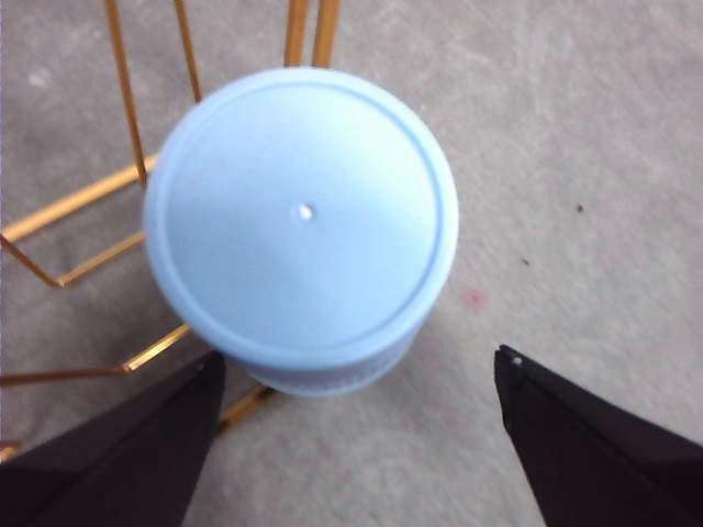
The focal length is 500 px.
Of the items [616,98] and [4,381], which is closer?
[4,381]

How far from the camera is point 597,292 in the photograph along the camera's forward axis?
26.2 cm

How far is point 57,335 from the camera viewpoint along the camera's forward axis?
220 millimetres

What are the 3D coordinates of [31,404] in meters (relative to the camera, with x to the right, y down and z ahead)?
(-0.135, 0.058, 0.206)

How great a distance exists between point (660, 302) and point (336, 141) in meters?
0.24

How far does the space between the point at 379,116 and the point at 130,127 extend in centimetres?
21.1

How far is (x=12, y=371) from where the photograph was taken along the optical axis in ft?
0.69

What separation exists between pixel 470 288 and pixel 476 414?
63mm

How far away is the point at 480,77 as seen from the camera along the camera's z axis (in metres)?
0.33

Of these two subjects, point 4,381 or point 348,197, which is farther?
point 4,381

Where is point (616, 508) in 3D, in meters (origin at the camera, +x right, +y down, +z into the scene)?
(0.042, 0.040, 0.082)

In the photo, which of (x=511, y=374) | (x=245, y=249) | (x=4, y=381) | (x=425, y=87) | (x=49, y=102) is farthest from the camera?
(x=425, y=87)

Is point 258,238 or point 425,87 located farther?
point 425,87

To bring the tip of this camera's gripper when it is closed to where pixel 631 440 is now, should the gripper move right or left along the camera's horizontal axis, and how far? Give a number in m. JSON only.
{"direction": "right", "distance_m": 0.046}

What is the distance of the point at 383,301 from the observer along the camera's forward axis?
0.09 metres

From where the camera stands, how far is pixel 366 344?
0.273 ft

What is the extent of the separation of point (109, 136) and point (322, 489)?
21.1 centimetres

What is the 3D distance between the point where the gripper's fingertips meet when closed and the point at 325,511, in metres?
0.10

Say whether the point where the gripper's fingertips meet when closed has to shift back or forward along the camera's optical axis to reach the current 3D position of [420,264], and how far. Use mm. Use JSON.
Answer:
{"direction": "back", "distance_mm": 42}

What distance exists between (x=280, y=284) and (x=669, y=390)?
234mm

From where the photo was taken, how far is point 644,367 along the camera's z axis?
0.808ft

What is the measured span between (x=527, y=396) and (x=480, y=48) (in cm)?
29.0

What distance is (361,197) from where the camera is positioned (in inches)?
3.74

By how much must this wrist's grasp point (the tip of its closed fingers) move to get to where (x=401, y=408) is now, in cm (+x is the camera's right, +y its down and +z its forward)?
(1.9, 3.8, 9.0)

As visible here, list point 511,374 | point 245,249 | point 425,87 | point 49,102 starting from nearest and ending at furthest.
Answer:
1. point 245,249
2. point 511,374
3. point 49,102
4. point 425,87

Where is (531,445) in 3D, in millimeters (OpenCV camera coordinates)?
(38, 40, 111)

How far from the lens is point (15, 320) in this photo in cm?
22.0
